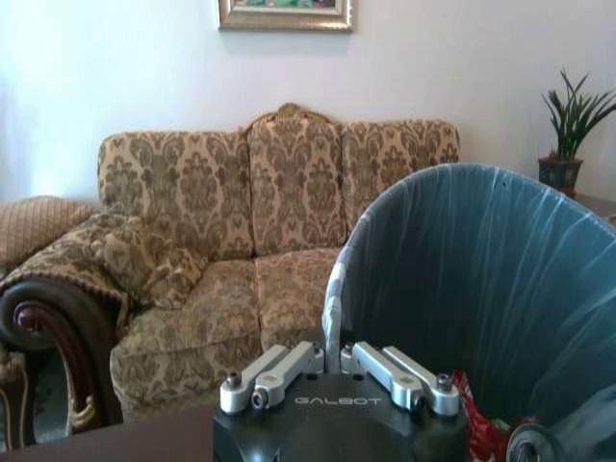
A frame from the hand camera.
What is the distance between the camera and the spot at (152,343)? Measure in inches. Its depth is about 44.6 inches.
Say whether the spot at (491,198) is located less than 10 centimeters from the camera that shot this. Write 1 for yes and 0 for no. 0
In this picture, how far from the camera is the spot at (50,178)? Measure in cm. Roughly 177.8 centimeters.
